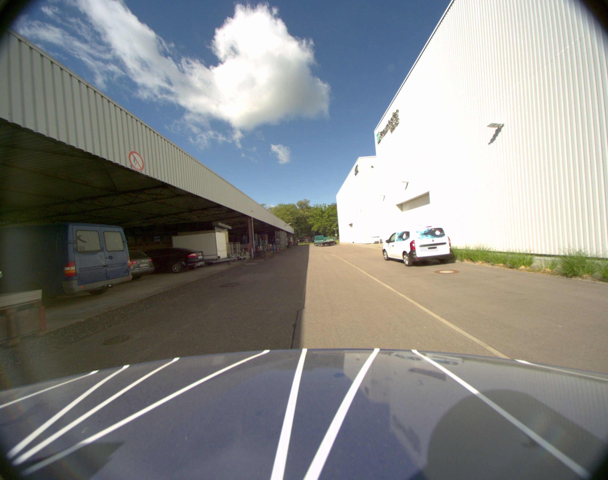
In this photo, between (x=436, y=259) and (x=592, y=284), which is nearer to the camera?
(x=592, y=284)

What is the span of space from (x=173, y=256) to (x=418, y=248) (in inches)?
490

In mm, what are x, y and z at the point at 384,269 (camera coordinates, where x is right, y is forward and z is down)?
(3897, 10506, 1330)

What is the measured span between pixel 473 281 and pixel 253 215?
1703 cm

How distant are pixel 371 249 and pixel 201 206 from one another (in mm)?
18086

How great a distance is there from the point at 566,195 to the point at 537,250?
2267 millimetres

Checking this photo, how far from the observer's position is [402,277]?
839cm

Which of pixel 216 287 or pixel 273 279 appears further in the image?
pixel 273 279

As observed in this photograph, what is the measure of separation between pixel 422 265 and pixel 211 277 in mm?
10468

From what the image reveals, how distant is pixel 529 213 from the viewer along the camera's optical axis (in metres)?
8.78

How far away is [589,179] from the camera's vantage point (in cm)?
684

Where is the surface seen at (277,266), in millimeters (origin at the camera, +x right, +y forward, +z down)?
(-1791, 13970, 1567)

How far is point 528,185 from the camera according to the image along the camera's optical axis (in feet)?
28.7

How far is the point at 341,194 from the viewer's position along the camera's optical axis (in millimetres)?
57764

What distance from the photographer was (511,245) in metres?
9.69

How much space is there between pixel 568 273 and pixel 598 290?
0.61m

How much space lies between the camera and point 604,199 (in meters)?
6.54

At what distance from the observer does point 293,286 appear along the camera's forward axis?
7669mm

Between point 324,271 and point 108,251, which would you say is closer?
point 108,251

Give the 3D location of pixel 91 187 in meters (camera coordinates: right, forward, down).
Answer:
(-10.96, 10.94, -2.81)

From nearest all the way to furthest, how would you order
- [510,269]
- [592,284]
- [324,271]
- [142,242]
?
[592,284] → [510,269] → [324,271] → [142,242]

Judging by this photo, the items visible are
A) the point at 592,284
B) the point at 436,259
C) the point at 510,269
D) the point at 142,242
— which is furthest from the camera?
the point at 142,242

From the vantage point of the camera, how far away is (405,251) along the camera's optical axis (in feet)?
31.9
